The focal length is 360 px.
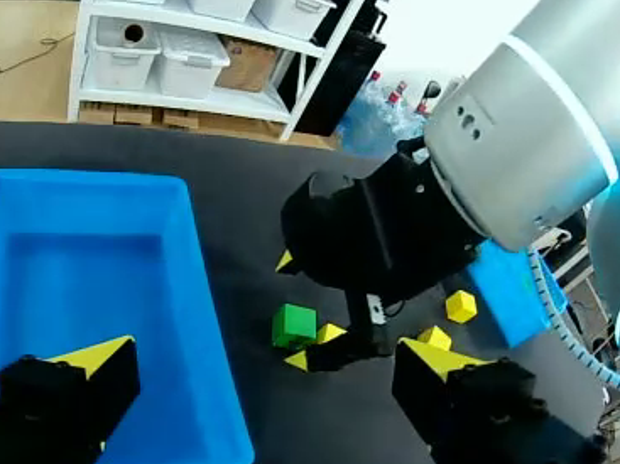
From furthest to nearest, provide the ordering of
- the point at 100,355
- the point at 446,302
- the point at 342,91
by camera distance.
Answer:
the point at 342,91 → the point at 446,302 → the point at 100,355

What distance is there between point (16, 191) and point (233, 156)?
280 mm

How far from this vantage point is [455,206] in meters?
0.177

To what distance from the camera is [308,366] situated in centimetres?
27.3

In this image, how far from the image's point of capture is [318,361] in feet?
0.867

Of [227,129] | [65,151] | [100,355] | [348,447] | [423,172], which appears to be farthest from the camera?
[227,129]

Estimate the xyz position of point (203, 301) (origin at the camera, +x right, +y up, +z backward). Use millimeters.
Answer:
(-70, -47, -227)

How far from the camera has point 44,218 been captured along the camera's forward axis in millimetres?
238

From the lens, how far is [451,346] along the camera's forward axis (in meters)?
0.418

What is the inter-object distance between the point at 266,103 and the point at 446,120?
5.514ft

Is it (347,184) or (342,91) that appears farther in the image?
(342,91)

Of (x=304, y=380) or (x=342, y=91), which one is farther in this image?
(x=342, y=91)

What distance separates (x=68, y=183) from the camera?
0.733 ft

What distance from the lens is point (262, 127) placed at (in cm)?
184.6

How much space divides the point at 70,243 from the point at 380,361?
1.057 feet

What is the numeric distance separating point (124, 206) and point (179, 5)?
1294 millimetres

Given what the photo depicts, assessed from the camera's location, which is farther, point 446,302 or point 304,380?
point 446,302

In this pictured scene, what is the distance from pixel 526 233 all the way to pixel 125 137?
406mm

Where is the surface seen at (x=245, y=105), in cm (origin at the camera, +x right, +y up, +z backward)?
(-30.1, 61.1, -162.1)

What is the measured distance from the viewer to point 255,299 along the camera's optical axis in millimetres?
327

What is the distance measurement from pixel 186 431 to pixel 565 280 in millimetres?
2741

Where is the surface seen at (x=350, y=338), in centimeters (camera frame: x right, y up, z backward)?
(2.8, -7.2, -23.3)

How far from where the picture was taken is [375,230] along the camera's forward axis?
0.653 feet
